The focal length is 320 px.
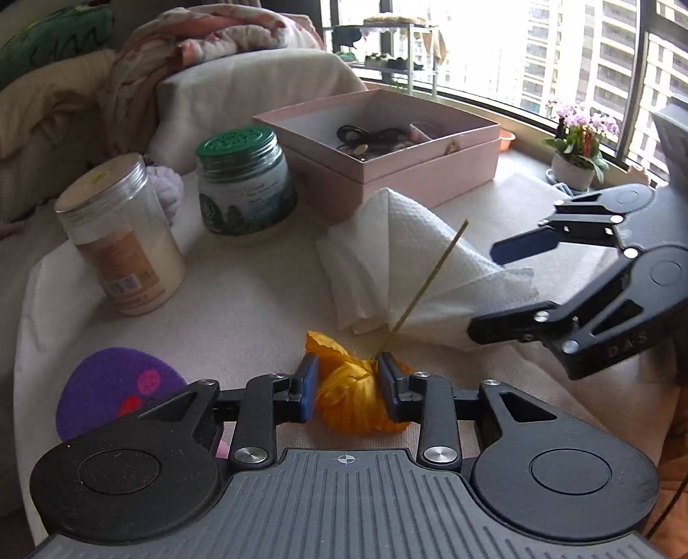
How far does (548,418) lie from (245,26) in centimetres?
64.9

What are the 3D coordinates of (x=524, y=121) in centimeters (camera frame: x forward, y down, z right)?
(170.5, -108.5, 119.3)

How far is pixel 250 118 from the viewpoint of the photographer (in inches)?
14.64

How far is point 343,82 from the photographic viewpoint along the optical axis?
41.4cm

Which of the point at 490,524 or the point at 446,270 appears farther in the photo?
the point at 446,270

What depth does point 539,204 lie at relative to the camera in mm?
293

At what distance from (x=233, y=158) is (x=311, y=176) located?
0.076 m

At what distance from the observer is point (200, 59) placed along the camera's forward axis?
0.400 metres

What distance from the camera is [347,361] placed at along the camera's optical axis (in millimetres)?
147

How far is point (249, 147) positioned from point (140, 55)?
0.525m

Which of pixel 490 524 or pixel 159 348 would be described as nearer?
pixel 490 524

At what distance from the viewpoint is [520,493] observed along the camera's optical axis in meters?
0.045

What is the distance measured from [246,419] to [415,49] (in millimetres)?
2489

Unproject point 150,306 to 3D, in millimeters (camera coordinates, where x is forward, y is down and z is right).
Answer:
(208, 17, -145)

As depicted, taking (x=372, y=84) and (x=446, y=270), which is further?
(x=372, y=84)

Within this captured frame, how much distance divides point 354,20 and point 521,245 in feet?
10.244

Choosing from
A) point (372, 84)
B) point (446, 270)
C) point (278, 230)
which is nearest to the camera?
point (446, 270)

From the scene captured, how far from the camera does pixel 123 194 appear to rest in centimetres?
16.0

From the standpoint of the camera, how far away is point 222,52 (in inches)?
16.58

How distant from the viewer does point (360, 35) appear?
6.293 ft

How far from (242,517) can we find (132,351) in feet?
0.477

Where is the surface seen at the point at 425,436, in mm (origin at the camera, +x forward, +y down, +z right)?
(68, 36, 19)

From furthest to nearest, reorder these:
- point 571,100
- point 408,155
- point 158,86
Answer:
point 571,100 > point 158,86 > point 408,155
